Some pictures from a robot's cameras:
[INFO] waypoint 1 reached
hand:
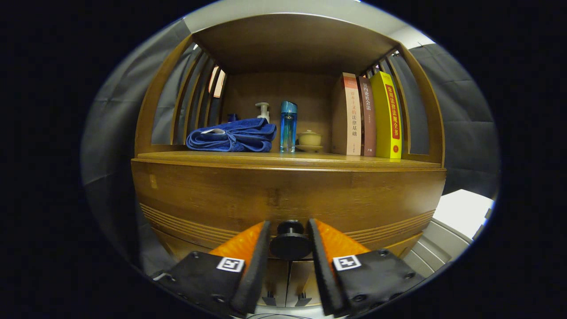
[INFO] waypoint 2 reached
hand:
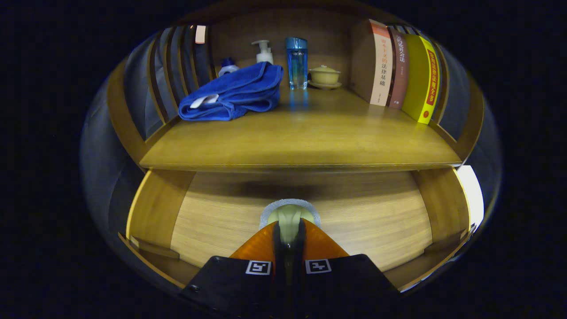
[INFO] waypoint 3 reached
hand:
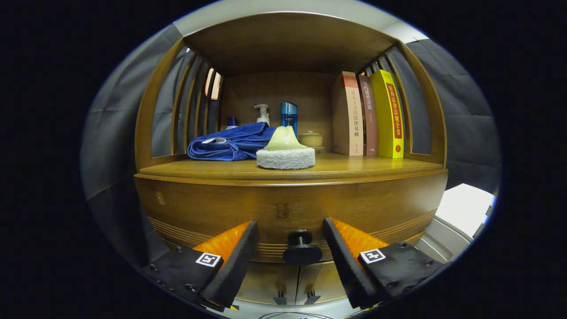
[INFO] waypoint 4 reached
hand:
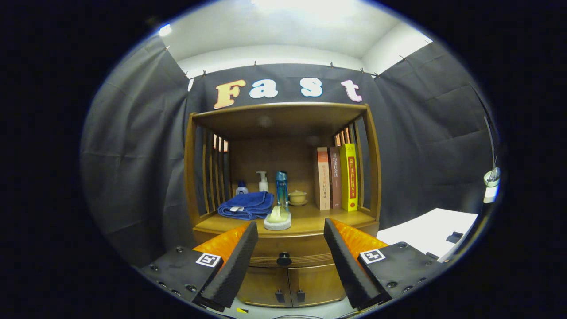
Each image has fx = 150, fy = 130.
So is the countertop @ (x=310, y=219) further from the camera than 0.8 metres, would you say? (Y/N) N
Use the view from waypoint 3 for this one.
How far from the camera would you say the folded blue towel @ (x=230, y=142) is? 0.257 metres
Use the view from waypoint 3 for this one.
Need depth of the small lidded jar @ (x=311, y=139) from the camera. 0.449 metres
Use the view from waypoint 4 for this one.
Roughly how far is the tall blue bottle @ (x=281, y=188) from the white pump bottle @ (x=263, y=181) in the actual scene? 0.105 metres
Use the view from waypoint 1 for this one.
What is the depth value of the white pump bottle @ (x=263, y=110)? 0.491 metres
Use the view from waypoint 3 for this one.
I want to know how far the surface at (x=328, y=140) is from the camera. 0.542 metres
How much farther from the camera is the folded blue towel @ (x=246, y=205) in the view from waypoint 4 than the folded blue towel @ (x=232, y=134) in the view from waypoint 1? 0.246 metres
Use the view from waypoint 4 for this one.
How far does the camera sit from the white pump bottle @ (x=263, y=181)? 0.725 metres
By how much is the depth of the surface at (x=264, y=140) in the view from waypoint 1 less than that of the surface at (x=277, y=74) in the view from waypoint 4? 0.933 metres
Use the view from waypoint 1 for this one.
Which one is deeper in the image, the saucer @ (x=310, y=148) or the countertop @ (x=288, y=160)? the saucer
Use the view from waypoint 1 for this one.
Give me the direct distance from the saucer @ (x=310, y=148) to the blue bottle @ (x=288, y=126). 0.113 metres
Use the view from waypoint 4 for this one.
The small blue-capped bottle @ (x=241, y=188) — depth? 0.711 metres
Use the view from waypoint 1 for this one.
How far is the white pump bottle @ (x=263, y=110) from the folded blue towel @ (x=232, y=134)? 0.281 metres
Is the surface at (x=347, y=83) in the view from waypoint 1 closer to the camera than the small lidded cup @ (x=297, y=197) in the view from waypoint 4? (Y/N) Y
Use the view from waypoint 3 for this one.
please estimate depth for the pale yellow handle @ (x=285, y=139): 0.189 metres
